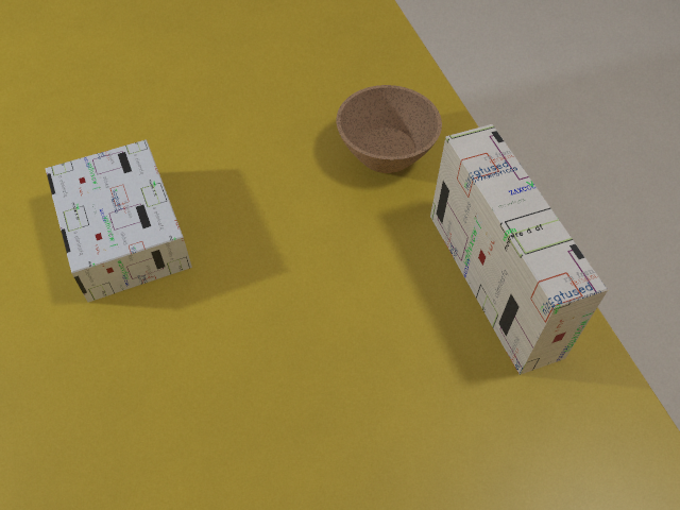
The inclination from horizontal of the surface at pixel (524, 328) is 90°.
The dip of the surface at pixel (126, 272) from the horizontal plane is 90°.
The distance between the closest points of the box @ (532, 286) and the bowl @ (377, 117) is 35 mm.
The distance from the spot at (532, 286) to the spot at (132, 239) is 277 mm.
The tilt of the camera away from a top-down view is 35°.
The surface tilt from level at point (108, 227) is 0°.
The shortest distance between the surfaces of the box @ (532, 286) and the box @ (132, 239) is 193 mm.
